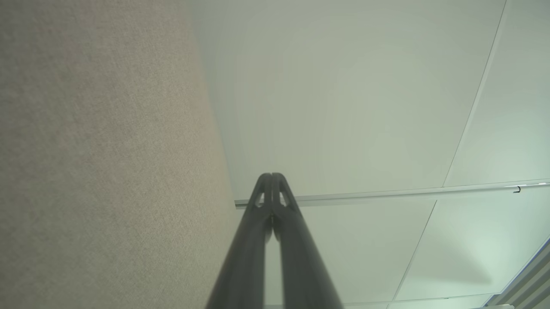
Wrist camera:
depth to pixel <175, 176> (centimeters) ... 27
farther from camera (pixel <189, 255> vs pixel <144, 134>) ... pixel <189, 255>
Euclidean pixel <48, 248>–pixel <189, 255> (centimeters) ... 18
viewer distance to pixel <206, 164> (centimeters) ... 37
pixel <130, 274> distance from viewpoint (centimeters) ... 19
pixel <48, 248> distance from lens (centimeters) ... 13
